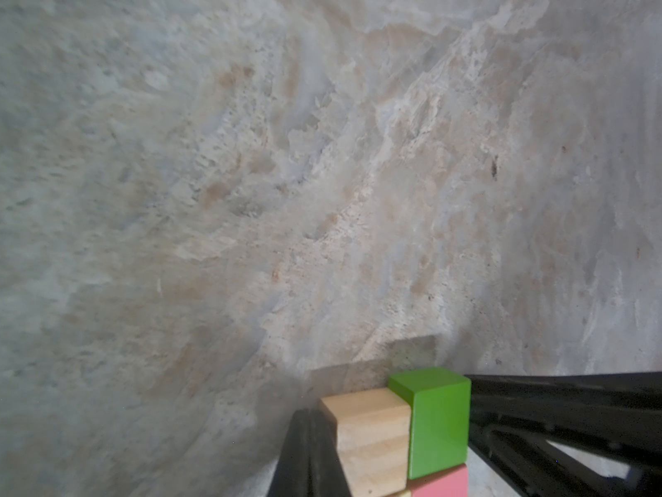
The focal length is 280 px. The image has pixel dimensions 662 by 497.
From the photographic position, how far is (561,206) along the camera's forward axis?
0.598 ft

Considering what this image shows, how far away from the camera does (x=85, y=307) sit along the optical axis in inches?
2.60

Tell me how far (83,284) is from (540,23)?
23.8 centimetres

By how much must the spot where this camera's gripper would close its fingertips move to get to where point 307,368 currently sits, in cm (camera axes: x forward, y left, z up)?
(0.7, -0.1, 1.6)

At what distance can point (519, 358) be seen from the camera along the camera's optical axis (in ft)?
0.53

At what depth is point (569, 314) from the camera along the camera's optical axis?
18.8 centimetres

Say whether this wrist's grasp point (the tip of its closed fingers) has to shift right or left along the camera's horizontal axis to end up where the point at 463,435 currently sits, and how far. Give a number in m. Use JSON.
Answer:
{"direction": "right", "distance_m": 0.063}

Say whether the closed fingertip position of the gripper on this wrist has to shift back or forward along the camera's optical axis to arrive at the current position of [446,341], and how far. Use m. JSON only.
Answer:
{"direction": "forward", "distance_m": 0.042}

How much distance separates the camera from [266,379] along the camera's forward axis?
8.9 centimetres

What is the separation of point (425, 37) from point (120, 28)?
0.11m

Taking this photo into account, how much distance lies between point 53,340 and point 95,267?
0.063 feet

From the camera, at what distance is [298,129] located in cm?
9.7

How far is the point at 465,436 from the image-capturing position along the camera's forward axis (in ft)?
0.37

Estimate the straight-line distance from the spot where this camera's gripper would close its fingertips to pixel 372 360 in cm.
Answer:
3.6

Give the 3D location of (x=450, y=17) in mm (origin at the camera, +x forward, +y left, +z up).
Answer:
(136, -52, 96)

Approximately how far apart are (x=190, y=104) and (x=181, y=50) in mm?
14

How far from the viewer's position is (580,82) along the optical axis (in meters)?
0.19

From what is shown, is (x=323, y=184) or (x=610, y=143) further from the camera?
(x=610, y=143)

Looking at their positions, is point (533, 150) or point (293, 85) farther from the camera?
point (533, 150)

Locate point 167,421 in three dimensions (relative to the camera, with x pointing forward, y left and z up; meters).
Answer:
(0.075, 0.048, -0.047)

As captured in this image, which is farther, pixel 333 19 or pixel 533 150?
pixel 533 150

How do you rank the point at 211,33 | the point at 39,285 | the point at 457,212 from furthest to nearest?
the point at 457,212
the point at 211,33
the point at 39,285

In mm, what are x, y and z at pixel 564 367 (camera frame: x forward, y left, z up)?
(186, -146, -70)

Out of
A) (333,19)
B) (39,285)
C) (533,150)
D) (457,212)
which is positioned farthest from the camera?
(533,150)

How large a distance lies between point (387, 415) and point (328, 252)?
57mm

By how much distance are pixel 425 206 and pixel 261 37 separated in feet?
0.28

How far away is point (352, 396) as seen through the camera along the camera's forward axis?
0.10 metres
